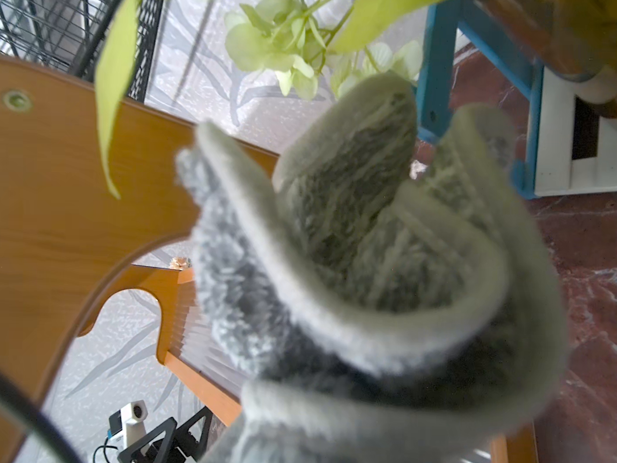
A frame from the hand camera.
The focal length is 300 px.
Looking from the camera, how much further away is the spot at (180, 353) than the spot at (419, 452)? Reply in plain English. Close to 37.8 centimeters.
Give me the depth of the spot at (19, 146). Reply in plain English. Looks like 8.8 centimeters.
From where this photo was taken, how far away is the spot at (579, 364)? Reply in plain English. The spot at (579, 364) sits about 19.0 centimeters away.
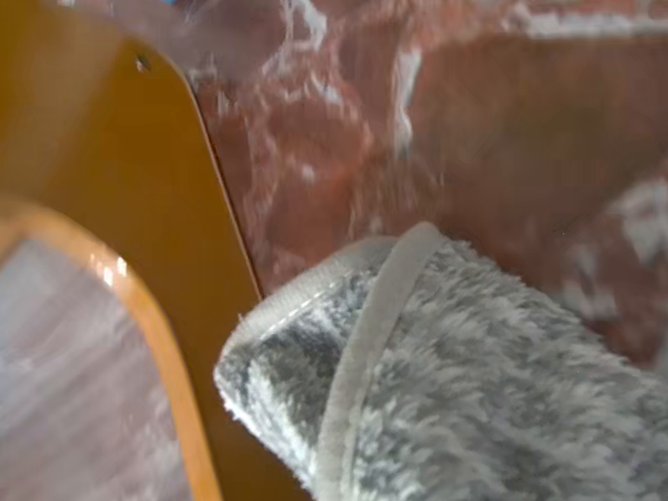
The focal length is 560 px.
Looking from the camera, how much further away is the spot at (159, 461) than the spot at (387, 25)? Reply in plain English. Close to 5.2 centimeters.
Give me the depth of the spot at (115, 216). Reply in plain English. Looks like 17.7 centimeters.
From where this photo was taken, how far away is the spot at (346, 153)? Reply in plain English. The spot at (346, 153) sits about 19.2 centimeters away.
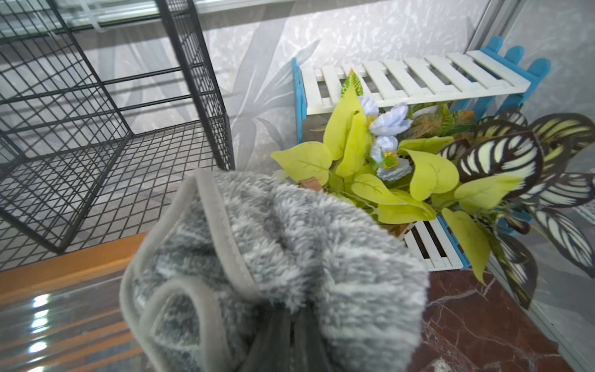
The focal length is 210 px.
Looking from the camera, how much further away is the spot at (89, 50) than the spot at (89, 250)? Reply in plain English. Close to 10.4 centimeters.
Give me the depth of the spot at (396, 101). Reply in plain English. Looks like 25.5 centimeters.
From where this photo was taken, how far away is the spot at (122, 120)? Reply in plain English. The spot at (122, 120) sits about 27.9 centimeters away.
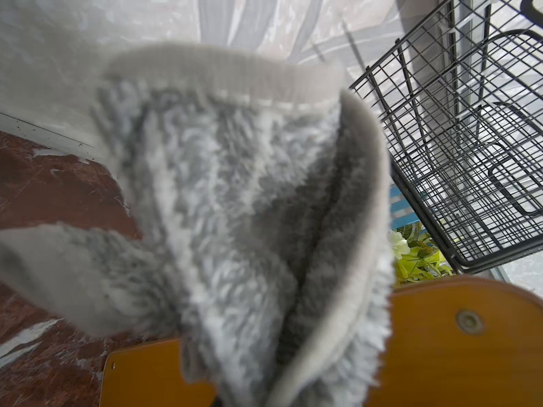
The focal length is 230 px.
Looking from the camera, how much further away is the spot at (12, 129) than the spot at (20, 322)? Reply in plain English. Close to 4.3 centimeters.
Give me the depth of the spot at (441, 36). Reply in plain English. Looks like 21.9 centimeters.
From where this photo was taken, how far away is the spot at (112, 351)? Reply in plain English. The spot at (112, 351) sits about 22.3 centimeters away.
